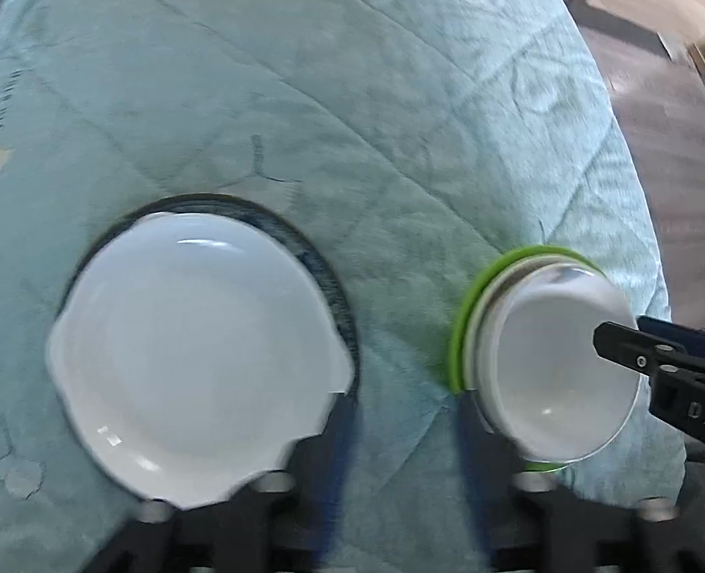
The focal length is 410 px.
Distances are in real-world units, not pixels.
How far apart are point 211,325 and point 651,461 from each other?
1.082ft

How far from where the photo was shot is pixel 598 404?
0.179 meters

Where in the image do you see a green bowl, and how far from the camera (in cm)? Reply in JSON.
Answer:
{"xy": [459, 327], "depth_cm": 18.6}

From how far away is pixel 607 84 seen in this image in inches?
36.64

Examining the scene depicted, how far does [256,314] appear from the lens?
0.204 m

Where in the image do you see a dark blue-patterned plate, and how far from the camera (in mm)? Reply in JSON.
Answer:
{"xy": [329, 274], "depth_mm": 218}

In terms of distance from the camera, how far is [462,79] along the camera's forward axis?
0.264 metres

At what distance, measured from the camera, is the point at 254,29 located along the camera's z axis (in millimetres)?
247

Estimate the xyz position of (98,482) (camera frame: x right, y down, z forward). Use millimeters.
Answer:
(-154, 112, 189)

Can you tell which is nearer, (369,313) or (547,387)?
(547,387)

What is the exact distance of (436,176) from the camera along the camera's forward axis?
0.812ft

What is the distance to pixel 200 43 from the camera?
0.239m

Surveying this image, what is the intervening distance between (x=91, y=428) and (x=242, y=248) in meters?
0.122

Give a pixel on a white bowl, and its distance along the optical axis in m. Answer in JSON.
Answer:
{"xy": [556, 374], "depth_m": 0.194}

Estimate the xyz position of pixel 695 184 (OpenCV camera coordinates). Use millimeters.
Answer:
(1082, -343, 950)

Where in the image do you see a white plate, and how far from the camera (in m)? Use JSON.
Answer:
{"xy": [195, 367], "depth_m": 0.197}

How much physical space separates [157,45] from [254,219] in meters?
0.164

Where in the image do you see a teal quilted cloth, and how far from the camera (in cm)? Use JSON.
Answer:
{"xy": [302, 66], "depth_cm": 24.7}

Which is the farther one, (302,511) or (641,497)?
(641,497)

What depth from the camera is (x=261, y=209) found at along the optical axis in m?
0.216

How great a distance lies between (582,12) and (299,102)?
1317 mm

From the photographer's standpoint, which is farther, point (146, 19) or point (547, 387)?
point (146, 19)
